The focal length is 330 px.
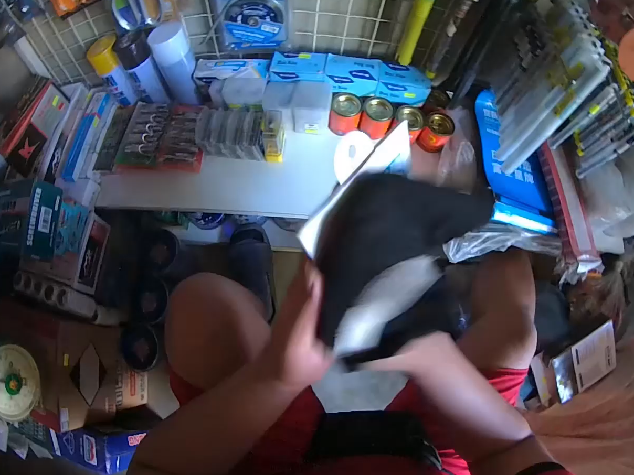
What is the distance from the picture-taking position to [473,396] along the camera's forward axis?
11.24 inches

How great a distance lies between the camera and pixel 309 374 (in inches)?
9.60

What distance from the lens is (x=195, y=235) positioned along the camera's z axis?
81.9 centimetres

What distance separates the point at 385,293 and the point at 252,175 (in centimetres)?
44.1

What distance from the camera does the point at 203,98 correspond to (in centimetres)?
56.2

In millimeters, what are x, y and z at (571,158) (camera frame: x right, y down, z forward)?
(524, -184, 514)

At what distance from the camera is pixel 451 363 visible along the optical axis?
29.0 cm

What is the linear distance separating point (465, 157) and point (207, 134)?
46.0cm

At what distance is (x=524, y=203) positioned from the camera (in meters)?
0.501

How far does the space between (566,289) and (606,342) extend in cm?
18.1

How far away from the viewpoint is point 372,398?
2.611 feet

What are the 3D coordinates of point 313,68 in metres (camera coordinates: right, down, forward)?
(-0.015, -0.290, 0.504)

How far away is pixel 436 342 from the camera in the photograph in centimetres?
29.4

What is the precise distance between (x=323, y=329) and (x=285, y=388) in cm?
7.6

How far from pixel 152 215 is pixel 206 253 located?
0.176m

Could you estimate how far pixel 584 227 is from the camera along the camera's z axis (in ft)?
1.576

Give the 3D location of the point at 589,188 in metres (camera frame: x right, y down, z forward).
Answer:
(0.541, -0.114, 0.477)
